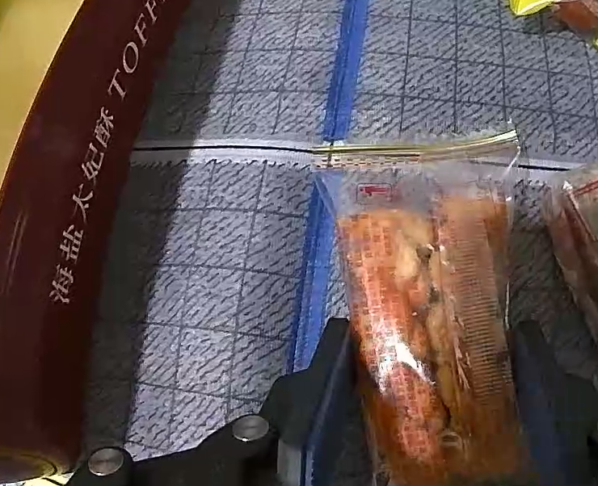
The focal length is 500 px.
Tell me how far it is between point x=163, y=190 and point x=565, y=430. Answer in centimetres. Return JSON. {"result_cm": 12.6}
How far is point x=334, y=70 to point x=503, y=143 in centimetres? Return JSON. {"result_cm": 5.9}
Say the depth of point x=503, y=143. Answer in centimetres. Return JSON. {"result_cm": 13.7}
How far are point x=261, y=479 and point x=106, y=286 from each other in centimetres? Return JSON. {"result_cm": 8.9}
Which is further into the scene, point x=145, y=63 or point x=565, y=430? Return JSON. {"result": "point x=145, y=63"}
Say the depth of point x=106, y=286. Answer in centimetres. Return JSON. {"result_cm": 14.5}
Depth reading at point x=163, y=190 in centimetres? Return JSON. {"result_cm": 15.0}
